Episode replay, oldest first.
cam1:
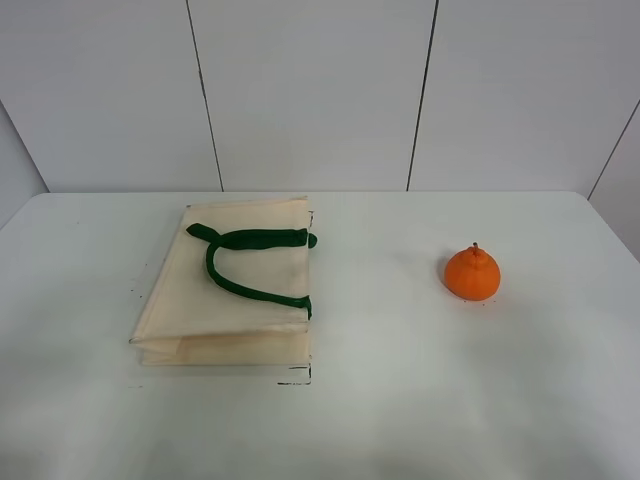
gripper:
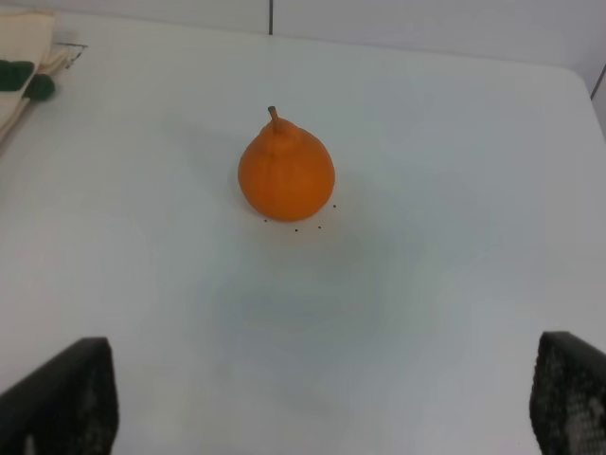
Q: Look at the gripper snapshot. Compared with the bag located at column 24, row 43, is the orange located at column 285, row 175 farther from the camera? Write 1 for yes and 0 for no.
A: 0
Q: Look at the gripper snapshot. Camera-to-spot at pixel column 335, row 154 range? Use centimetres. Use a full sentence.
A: From where the picture was taken, the spot at pixel column 335, row 154 is about 56.2 centimetres away.
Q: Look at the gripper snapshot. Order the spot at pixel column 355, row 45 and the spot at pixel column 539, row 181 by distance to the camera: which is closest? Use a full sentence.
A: Out of the spot at pixel column 355, row 45 and the spot at pixel column 539, row 181, closest to the camera is the spot at pixel column 539, row 181.
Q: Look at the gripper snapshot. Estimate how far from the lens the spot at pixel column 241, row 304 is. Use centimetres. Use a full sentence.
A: The estimated depth of the spot at pixel column 241, row 304 from the camera is 44.4 centimetres.
